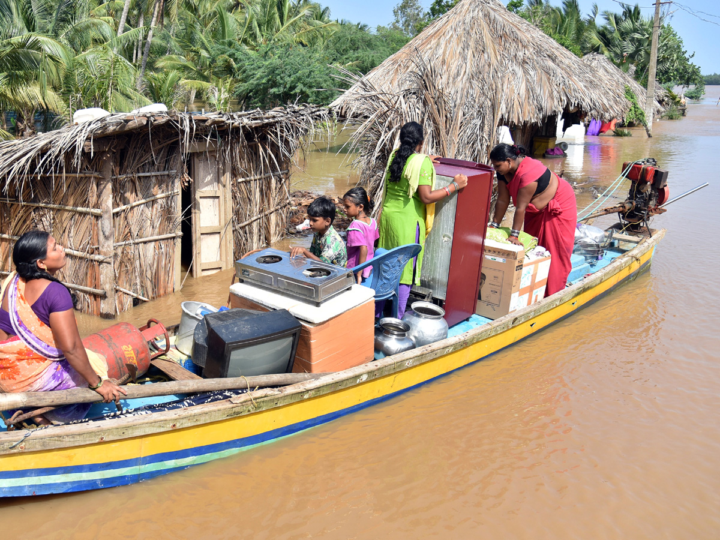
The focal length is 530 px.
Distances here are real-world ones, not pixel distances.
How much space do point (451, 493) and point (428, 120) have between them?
590 centimetres

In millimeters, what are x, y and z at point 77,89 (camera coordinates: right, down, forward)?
(-5088, -3243, 9500)

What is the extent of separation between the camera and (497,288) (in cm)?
522

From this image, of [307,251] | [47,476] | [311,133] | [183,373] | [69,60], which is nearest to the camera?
[47,476]

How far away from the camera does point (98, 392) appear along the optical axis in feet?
9.52

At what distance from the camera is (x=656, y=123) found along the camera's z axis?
30.2 m

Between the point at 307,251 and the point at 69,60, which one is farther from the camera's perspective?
the point at 69,60

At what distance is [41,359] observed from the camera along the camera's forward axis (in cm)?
288

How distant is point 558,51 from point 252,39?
14087 millimetres

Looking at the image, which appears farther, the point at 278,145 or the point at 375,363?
the point at 278,145

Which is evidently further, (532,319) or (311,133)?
(311,133)

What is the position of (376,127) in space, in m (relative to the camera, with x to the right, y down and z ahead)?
(0.25, -2.19, 8.11)

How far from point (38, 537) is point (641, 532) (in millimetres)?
3645

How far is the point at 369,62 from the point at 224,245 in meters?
19.3

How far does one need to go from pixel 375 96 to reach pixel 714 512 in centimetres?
635

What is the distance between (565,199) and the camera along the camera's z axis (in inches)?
219

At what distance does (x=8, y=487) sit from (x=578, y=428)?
4.00m

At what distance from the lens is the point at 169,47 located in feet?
69.9

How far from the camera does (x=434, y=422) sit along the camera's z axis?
4348mm

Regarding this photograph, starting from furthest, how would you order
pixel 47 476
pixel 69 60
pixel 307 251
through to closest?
pixel 69 60
pixel 307 251
pixel 47 476

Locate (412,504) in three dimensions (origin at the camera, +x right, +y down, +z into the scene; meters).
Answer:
(0.35, 1.56, 3.51)

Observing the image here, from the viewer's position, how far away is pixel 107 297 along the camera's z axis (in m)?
5.82

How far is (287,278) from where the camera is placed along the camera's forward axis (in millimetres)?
3793
